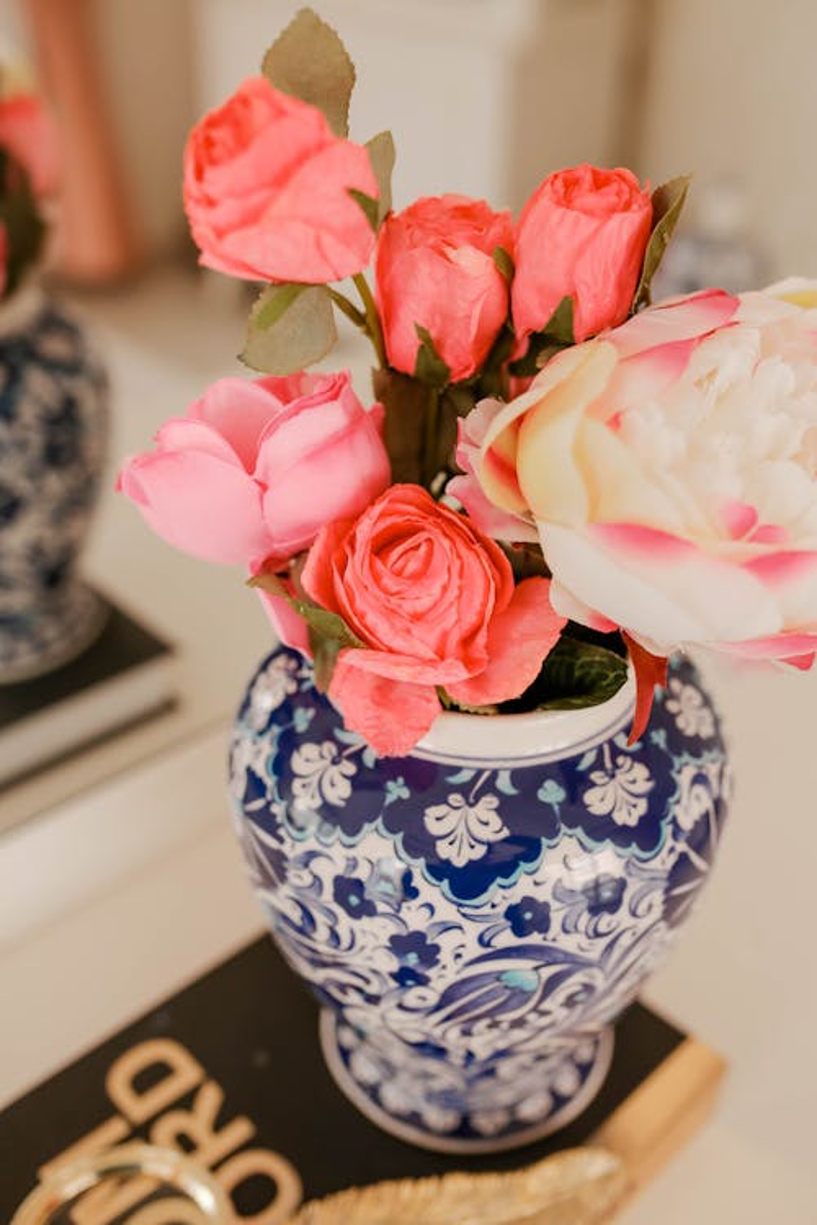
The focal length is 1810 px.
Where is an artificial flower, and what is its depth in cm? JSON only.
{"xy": [260, 467], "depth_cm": 56.0}
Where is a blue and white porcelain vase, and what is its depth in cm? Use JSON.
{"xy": [477, 894], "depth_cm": 60.5}
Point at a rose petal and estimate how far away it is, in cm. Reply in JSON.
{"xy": [198, 505], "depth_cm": 56.5}
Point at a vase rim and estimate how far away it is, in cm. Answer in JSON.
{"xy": [526, 732], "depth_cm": 60.2}
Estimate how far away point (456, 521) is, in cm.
56.7
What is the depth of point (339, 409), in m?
0.557
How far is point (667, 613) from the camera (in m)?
0.515
